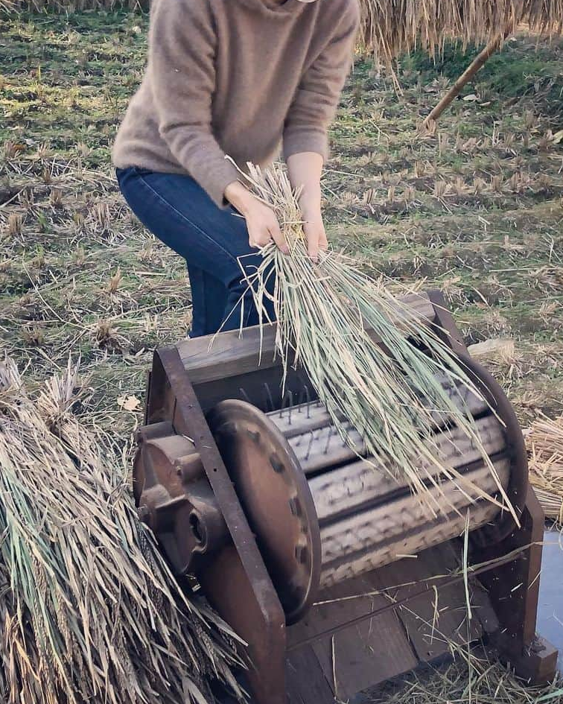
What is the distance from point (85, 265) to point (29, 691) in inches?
115

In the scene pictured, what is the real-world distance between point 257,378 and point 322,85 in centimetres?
93

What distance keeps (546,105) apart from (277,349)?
5.34m

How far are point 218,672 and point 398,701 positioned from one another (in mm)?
468

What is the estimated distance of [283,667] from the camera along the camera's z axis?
1.96 meters

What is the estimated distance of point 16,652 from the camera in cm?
198

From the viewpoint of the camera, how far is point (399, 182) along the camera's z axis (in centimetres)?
587

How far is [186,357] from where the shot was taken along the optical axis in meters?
2.19

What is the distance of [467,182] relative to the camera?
6024mm

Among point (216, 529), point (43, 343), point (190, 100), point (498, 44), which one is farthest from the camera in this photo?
point (498, 44)

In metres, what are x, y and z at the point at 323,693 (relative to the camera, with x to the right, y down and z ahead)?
(0.10, 0.80, 2.20)

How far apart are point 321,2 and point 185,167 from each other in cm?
61

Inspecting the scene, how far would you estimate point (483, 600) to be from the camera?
7.95 ft

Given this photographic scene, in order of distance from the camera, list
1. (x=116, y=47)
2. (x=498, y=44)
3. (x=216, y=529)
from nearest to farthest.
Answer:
(x=216, y=529) < (x=498, y=44) < (x=116, y=47)

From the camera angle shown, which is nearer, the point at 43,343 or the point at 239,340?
the point at 239,340

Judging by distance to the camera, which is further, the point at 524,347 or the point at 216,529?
the point at 524,347

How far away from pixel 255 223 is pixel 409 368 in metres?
0.52

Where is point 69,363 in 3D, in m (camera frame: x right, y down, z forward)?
(-0.61, 0.03, 2.65)

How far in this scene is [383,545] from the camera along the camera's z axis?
2.04m

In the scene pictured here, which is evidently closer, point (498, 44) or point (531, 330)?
point (531, 330)

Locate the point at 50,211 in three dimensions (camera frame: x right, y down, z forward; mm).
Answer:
(-1256, -760, 4969)

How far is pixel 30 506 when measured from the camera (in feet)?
7.18

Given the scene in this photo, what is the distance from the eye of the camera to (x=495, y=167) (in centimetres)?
617
